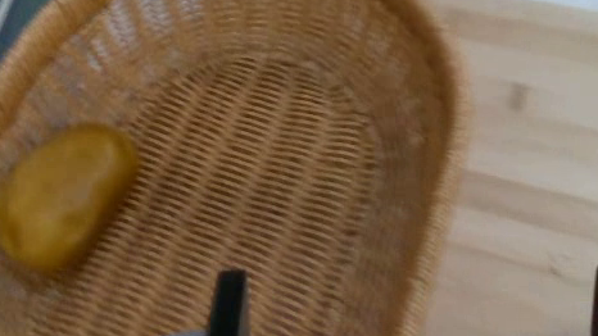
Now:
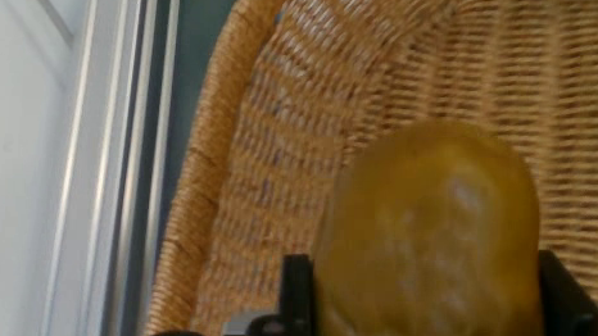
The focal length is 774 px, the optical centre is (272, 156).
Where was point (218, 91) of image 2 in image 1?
[23, 56]
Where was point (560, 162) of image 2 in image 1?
[260, 185]
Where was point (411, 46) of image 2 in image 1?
[187, 76]
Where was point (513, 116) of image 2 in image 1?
[242, 146]
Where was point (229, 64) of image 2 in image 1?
[37, 38]
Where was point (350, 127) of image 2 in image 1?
[125, 121]
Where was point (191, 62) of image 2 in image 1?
[12, 37]
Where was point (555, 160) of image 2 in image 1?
[257, 183]
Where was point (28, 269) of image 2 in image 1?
out of view
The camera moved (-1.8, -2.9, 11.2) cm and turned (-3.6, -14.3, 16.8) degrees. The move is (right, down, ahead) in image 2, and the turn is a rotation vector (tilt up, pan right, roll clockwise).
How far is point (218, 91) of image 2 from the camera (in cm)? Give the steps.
Match in image 1: (23, 56)
Lens distortion: small
Corrected for the turn = (23, 56) rotated by (3.6, 14.3, -16.8) degrees = (197, 59)
Shift in y = 59 - 91 = -32 px
Pixels from centre = 59 - 156 = -97 px
Depth = (focal length * move down - pixels from centre * move ahead) / shift = (774 * (-2.9) - (-97) * 11.2) / (-32) = (-2244.6 - (-1086.4)) / (-32) = -1158.2 / (-32) = 36.2 cm
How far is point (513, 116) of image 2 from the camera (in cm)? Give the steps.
Match in image 1: (242, 146)
Lens distortion: small
Corrected for the turn = (242, 146) rotated by (3.6, 14.3, -16.8) degrees = (426, 78)
Shift in x = 426 - 513 = -87 px
Pixels from centre = 426 - 272 = 154 px
Depth = (focal length * move right - pixels from centre * move ahead) / shift = (774 * (-1.8) - 154 * 11.2) / (-87) = (-1393.2 - 1724.8) / (-87) = -3118 / (-87) = 35.8 cm
